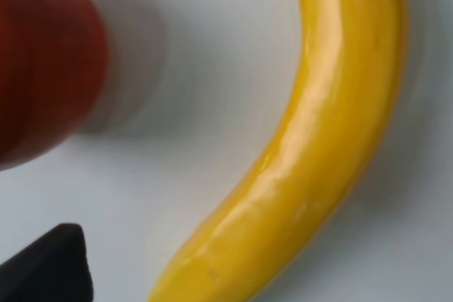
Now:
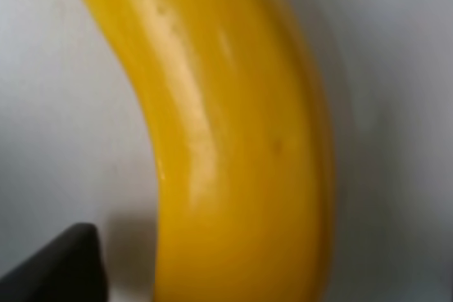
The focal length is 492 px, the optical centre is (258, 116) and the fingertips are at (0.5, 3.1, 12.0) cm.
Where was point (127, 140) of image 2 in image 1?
[261, 26]
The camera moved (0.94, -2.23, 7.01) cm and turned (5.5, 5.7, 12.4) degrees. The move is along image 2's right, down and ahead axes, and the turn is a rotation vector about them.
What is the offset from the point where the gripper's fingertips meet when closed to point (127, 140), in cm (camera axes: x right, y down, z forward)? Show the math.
In image 1: (261, 26)
Lens distortion: small
With the camera's turn undone = (261, 26) rotated by (-5.5, -5.7, -12.4) degrees = (198, 80)
Shift in x = 198 - 127 = 71 px
Pixels from centre = 198 - 258 = -60 px
Depth = (focal length × move right - pixels from centre × move ahead) / shift = (492 × 0.94 - (-60) × 7.01) / 71 = (462.48 - (-420.6)) / 71 = 883.08 / 71 = 12.4 cm
Right of the camera = (x - centre x) × depth / focal length = (127 - 258) × 12.4 / 492 = -3.3 cm
Down from the camera = (y - centre y) × depth / focal length = (140 - 116) × 12.4 / 492 = 0.6 cm
From the fingertips = (right, down, depth) - fingertips = (-3.3, 0.6, 12.4) - (0.5, 3.1, 12.0) = (-3.8, -2.5, 0.4) cm
Would closing now pinch that exact spot? no
